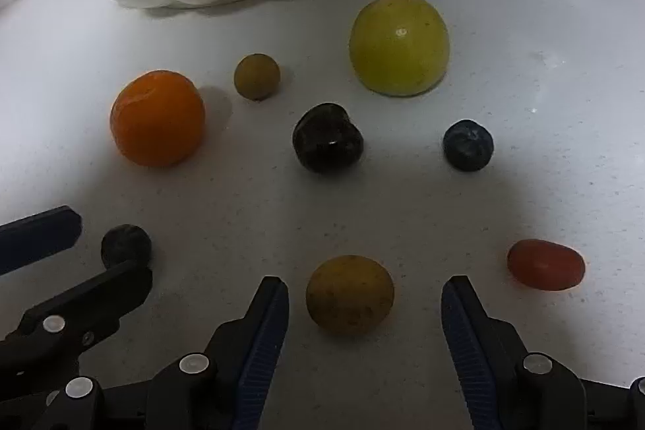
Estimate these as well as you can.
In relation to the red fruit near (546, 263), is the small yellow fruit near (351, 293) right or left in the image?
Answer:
left
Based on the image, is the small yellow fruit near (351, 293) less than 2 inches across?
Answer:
Yes.
